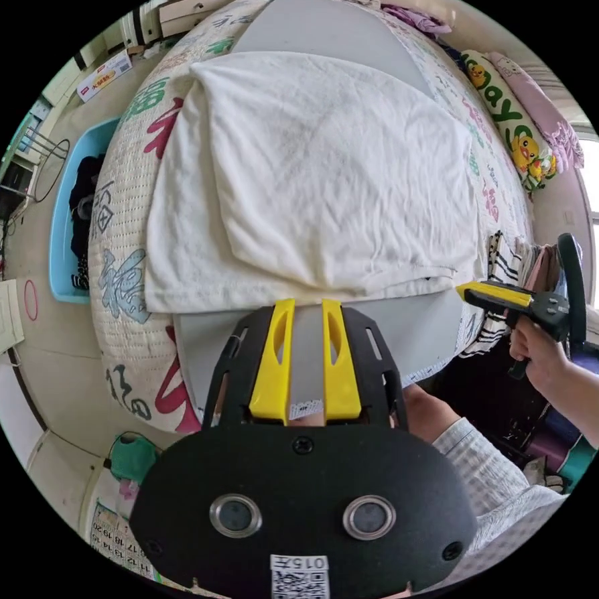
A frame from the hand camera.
<question>From this vantage point, how far off is the spot at pixel (349,205), in cm?</question>
<answer>approximately 15.2 cm</answer>
<question>Give the depth of the spot at pixel (255,252) relative to the camera. In cm, please.</question>
<answer>approximately 13.9 cm</answer>
<question>How much distance separates the camera from the spot at pixel (284,200), in cm?</question>
<answer>approximately 13.9 cm</answer>
<question>what depth is the spot at pixel (239,186) at
In cm, please.</question>
<answer>approximately 12.4 cm</answer>
<question>Can you tell how far the spot at pixel (197,247) is from the camera, in cm?</question>
<answer>approximately 13.3 cm</answer>
<question>What depth does the camera see the spot at pixel (358,189) at, in cm?</question>
<answer>approximately 15.1 cm</answer>
<question>If I'm looking through this camera, how far away is the spot at pixel (360,193), in cm?</question>
<answer>approximately 15.2 cm</answer>
